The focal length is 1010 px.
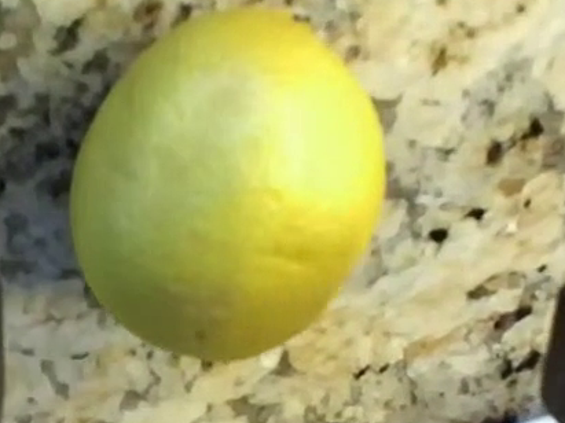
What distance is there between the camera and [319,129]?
7.04 inches

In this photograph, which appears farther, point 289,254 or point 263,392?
point 263,392

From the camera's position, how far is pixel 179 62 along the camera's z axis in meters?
0.180

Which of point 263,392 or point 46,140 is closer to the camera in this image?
point 46,140

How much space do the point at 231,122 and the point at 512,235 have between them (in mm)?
120

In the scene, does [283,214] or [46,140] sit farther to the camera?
[46,140]

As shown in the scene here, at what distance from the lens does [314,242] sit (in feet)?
0.595

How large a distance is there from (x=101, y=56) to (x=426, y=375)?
0.431 ft

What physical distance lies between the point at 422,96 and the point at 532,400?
0.349 ft

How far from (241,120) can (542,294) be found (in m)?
0.139

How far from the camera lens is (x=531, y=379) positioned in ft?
0.981

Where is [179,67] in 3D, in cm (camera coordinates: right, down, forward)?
(-1.9, -2.6, 18.0)

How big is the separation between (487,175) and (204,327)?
0.103m

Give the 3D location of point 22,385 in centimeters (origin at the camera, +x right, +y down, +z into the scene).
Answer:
(-6.3, 4.3, 23.8)

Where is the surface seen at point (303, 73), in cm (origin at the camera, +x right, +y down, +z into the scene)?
(0.3, -2.4, 18.1)

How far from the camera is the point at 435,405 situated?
0.291 m

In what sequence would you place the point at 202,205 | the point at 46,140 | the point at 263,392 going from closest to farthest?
the point at 202,205 < the point at 46,140 < the point at 263,392

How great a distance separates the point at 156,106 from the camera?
17.8 centimetres

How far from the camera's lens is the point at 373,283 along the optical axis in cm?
26.4

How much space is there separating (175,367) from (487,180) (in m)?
0.090

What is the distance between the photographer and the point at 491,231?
0.270 m

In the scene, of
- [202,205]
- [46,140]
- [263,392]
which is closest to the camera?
[202,205]

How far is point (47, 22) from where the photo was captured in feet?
0.665
